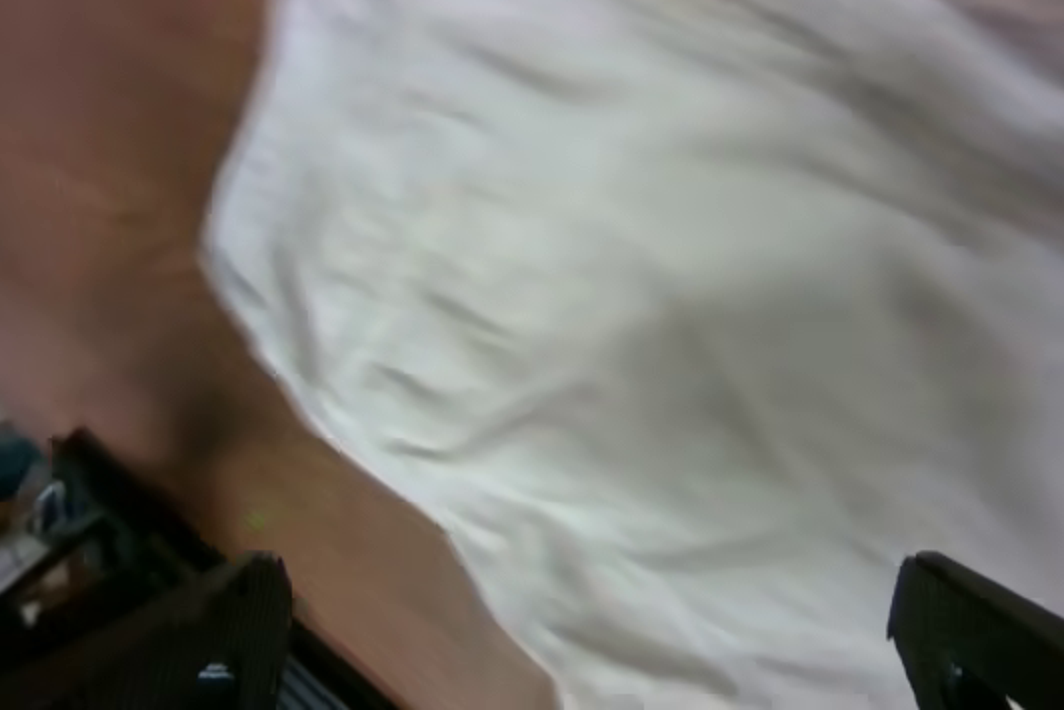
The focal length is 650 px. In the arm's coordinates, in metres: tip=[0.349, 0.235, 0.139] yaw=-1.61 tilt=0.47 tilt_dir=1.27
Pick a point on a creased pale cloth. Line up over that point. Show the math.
Creased pale cloth: pixel (717, 313)
Going straight down, the gripper lands at: (774, 342)
Gap right in the picture ≈ -0.019 m
Gap up in the picture ≈ 0.008 m
Picture right, in the arm's axes = (cos(yaw), sin(yaw)) = (cos(-1.61), sin(-1.61)) = (-0.039, -0.999)
Picture up, in the arm's axes = (-sin(yaw), cos(yaw)) = (0.999, -0.039)
Move = gap right · picture right + gap up · picture up = -0.019 · (-0.039, -0.999) + 0.008 · (0.999, -0.039) = (0.009, 0.019) m
Goal = tip + move = (0.349, 0.235) + (0.009, 0.019) = (0.358, 0.254) m
Distance to move = √(0.009² + 0.019²) = 0.021 m
Lined up before moving (within 0.02 m)? 0.021 ≥ 0.02, so no
